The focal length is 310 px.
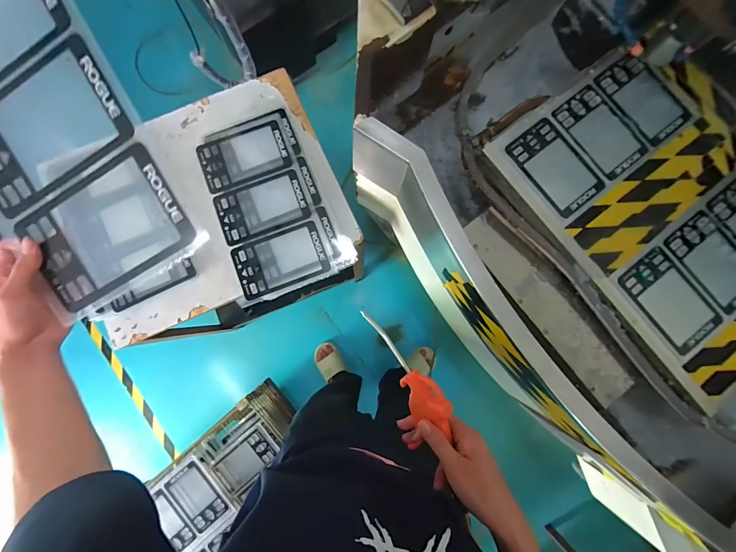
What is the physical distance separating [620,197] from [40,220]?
0.96m

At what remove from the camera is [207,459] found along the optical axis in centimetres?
104.5

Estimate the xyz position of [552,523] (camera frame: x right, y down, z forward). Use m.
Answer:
(0.752, 1.005, 1.277)

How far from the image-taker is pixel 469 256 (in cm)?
47.9

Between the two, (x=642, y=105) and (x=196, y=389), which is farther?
(x=196, y=389)

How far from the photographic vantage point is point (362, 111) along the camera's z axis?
1.630ft

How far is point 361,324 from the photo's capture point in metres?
1.46

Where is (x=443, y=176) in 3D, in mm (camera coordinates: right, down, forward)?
(198, -260, 818)

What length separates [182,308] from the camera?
0.72 meters

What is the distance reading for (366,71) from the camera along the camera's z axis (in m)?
0.50

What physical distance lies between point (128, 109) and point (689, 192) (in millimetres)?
992

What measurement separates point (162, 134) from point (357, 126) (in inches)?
21.99

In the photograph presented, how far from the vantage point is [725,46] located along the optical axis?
60.1 centimetres

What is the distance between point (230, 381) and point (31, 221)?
1.34 meters

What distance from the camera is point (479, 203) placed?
32.83 inches

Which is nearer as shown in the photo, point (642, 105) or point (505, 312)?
point (505, 312)

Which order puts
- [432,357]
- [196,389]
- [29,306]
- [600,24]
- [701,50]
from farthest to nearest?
[196,389] → [432,357] → [600,24] → [701,50] → [29,306]

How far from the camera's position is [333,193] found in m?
0.74

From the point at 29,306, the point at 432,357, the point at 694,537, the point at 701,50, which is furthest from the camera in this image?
the point at 432,357

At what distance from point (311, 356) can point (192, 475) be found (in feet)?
2.10

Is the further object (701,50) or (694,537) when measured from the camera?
(701,50)

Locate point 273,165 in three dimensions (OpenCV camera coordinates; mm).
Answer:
(-210, -246, 698)

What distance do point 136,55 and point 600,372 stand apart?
85.34 inches
